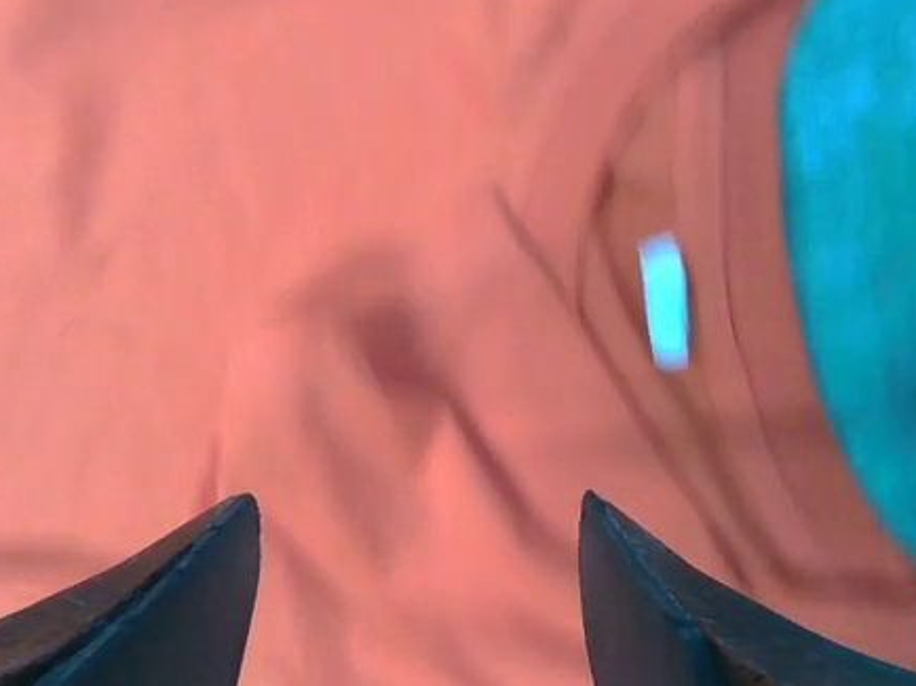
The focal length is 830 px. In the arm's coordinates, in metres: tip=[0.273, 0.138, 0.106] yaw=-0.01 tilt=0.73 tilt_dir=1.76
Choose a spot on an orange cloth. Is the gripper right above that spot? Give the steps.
Orange cloth: pixel (159, 214)
Where the gripper would land: (491, 425)
Error right in the image ≈ -0.100 m
Error up in the image ≈ 0.062 m
Image right, in the arm's axes = (cos(yaw), sin(yaw)) = (cos(-0.01), sin(-0.01)) = (1.000, -0.010)
Image up, in the arm's axes = (-sin(yaw), cos(yaw)) = (0.010, 1.000)
Move = error right × image right + error up × image up = -0.100 × (1.000, -0.010) + 0.062 × (0.010, 1.000) = (-0.099, 0.063) m
Target = tip + move = (0.273, 0.138) + (-0.099, 0.063) = (0.174, 0.201) m
Length of the move = √((-0.099)² + 0.063²) = 0.117 m
Lined up (within 0.02 m)? 0.117 ≥ 0.02, so no
